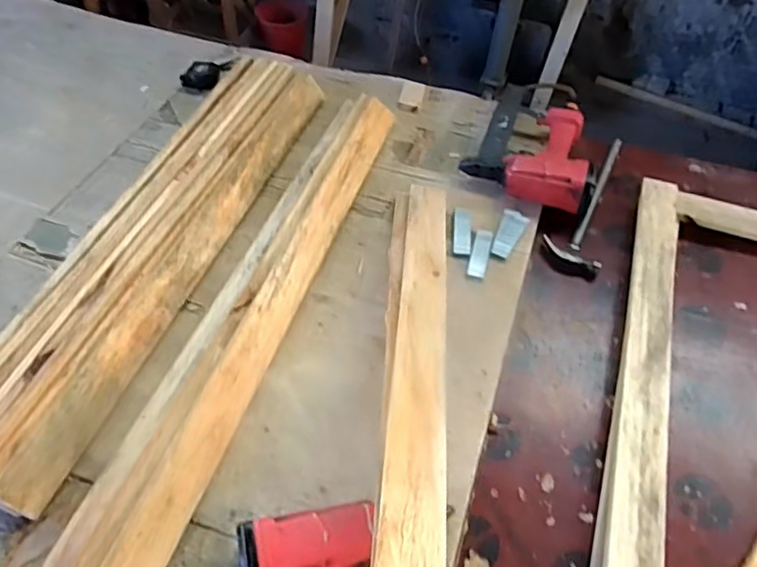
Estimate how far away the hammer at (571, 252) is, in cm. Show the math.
Edge pixels: (615, 139), (592, 281)
Actual size parallel to the image plane: about 26.2 cm
Size in pixels = sqrt((615 - 592)^2 + (281 - 139)^2) = 144 px
Focal length: about 570 px
Depth = focal length * actual size / size in pixels = 570 * 26.2 / 144 = 103.7 cm
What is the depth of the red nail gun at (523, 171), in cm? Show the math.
Edge pixels: (460, 162), (585, 199)
Actual size parallel to the image plane: about 25.1 cm
Size in pixels = sqrt((585 - 460)^2 + (199 - 162)^2) = 130 px
Depth = focal length * actual size / size in pixels = 570 * 25.1 / 130 = 110.1 cm
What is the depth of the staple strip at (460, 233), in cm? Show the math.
Edge pixels: (462, 209), (461, 257)
Actual size parallel to the image plane: about 8.2 cm
Size in pixels = sqrt((462 - 461)^2 + (257 - 209)^2) = 48 px
Depth = focal length * actual size / size in pixels = 570 * 8.2 / 48 = 97.4 cm
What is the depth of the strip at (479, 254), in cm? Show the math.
Edge pixels: (485, 230), (474, 278)
Actual size parallel to the image plane: about 8.3 cm
Size in pixels = sqrt((485 - 474)^2 + (278 - 230)^2) = 49 px
Depth = focal length * actual size / size in pixels = 570 * 8.3 / 49 = 96.6 cm
